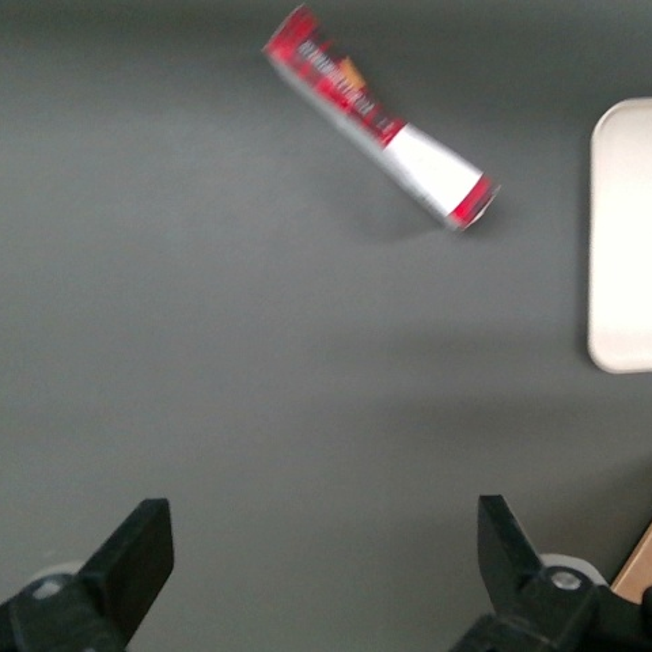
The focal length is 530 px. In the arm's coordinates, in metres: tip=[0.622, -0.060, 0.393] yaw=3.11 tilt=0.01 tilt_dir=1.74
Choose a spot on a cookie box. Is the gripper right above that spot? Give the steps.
Cookie box: pixel (376, 121)
Where the gripper would land: (345, 319)
Error right in the picture ≈ 0.030 m
Error up in the picture ≈ 0.171 m
Picture right, in the arm's axes = (cos(yaw), sin(yaw)) = (cos(3.11), sin(3.11)) = (-1.000, 0.032)
Picture up, in the arm's axes = (-sin(yaw), cos(yaw)) = (-0.032, -1.000)
Move = error right × picture right + error up × picture up = 0.030 × (-1.000, 0.032) + 0.171 × (-0.032, -1.000) = (-0.035, -0.170) m
Goal = tip + move = (0.622, -0.060) + (-0.035, -0.170) = (0.587, -0.230) m
Distance to move = √((-0.035)² + (-0.170)²) = 0.174 m
Lined up (within 0.02 m)? 0.174 ≥ 0.02, so no
